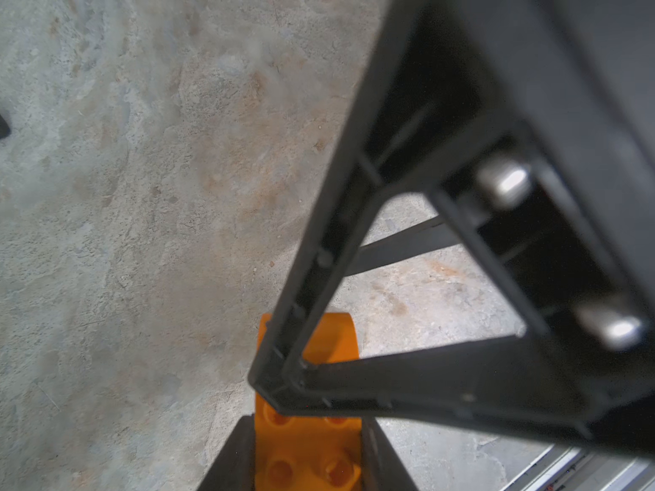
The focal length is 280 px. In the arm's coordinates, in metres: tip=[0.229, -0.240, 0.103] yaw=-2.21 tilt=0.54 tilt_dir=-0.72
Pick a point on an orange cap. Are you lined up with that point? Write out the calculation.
Orange cap: pixel (307, 461)
Going straight down, the gripper lands at: (312, 428)
Offset right in the image ≈ -0.003 m
Offset up in the image ≈ 0.000 m
Image right, in the arm's axes = (cos(yaw), sin(yaw)) = (cos(-2.21), sin(-2.21)) = (-0.597, -0.803)
Image up, in the arm's axes = (-sin(yaw), cos(yaw)) = (0.803, -0.597)
Move = offset right · image right + offset up · image up = -0.003 · (-0.597, -0.803) + 0.000 · (0.803, -0.597) = (0.002, 0.002) m
Target = tip + move = (0.229, -0.240) + (0.002, 0.002) = (0.231, -0.238) m
Length of the move = √(0.002² + 0.002²) = 0.003 m
Lined up (within 0.02 m)? 0.003 < 0.02, so yes
